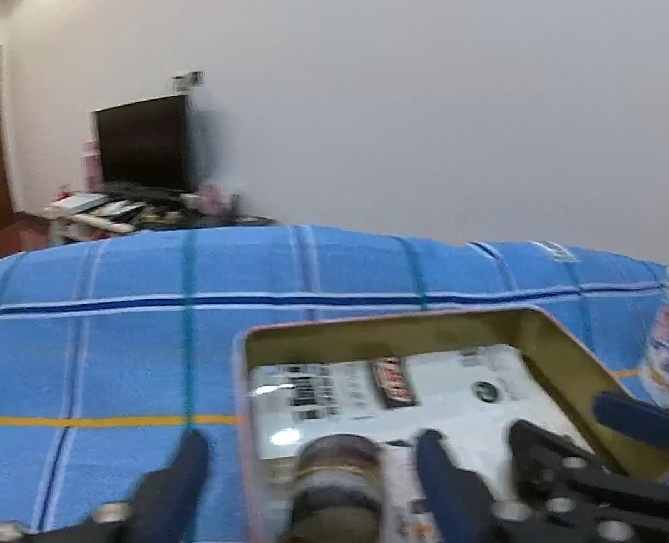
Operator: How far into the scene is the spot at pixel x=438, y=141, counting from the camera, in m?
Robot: approx. 1.16 m
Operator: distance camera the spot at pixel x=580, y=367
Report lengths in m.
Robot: approx. 0.20 m
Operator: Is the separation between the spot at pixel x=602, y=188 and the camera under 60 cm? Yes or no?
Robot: no
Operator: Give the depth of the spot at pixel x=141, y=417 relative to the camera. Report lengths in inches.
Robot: approx. 7 in
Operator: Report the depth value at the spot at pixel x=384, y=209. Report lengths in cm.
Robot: approx. 133 cm
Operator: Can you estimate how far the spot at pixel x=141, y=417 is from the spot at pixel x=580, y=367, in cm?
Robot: approx. 27 cm
